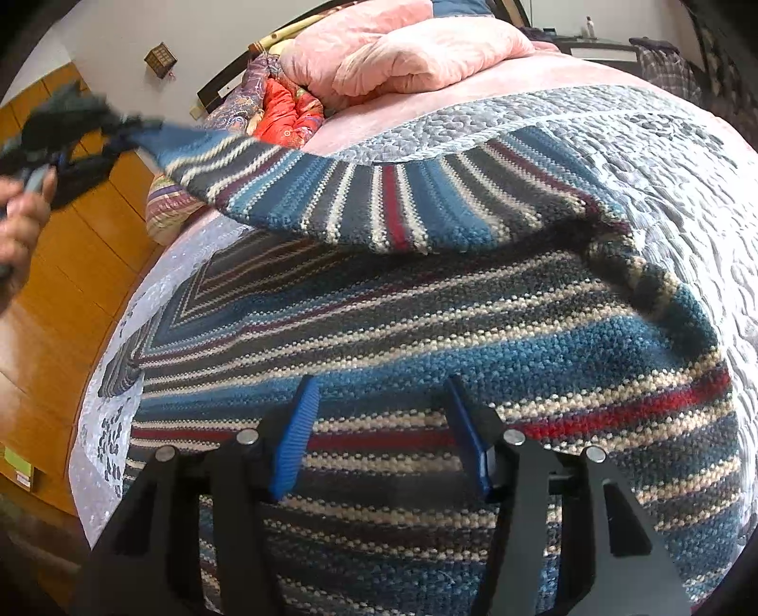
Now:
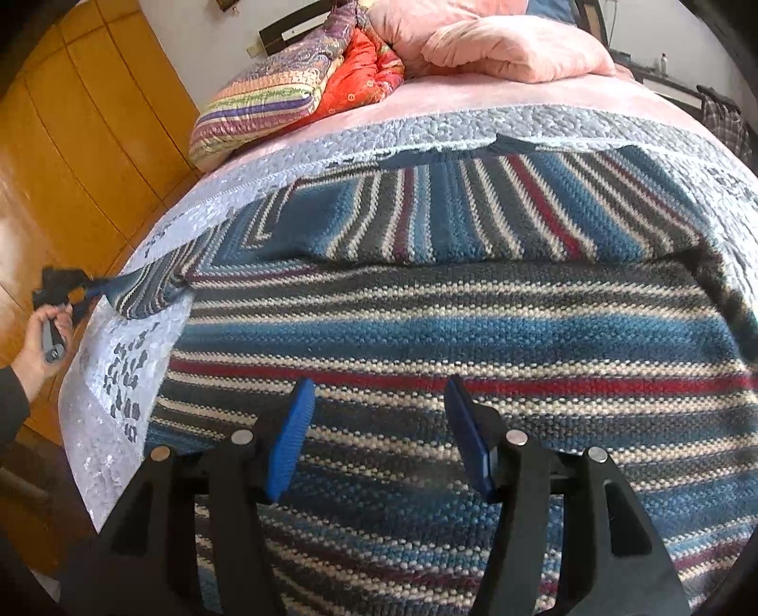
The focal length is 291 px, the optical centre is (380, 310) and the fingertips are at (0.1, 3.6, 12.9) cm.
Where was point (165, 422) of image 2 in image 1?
[132, 478]
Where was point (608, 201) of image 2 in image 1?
[472, 191]
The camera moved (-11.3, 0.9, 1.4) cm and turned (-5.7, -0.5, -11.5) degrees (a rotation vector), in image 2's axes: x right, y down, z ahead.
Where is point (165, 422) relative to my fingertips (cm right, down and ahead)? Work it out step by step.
Match in image 1: (132, 478)
Lens distortion: too large to triangulate
Depth ≈ 19.7 cm
Right of the camera ≈ -19.7 cm
Down from the camera ≈ 10.3 cm
Offset = (right, down, depth) - fingertips = (-19.7, 10.3, 19.7) - (0.1, 3.6, 12.9) = (-19.8, 6.7, 6.8) cm
Is that point where the fingertips would close? no
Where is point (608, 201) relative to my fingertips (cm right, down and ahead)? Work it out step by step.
Match in image 1: (472, 191)
Lens distortion: too large to triangulate
Depth ≈ 17.1 cm
Right of the camera ≈ 18.7 cm
Down from the camera ≈ -9.0 cm
Offset = (right, down, depth) - fingertips = (18.7, -9.0, 17.1) - (0.1, 3.6, 12.9) = (18.6, -12.6, 4.2) cm
Is that point where the fingertips would close? no
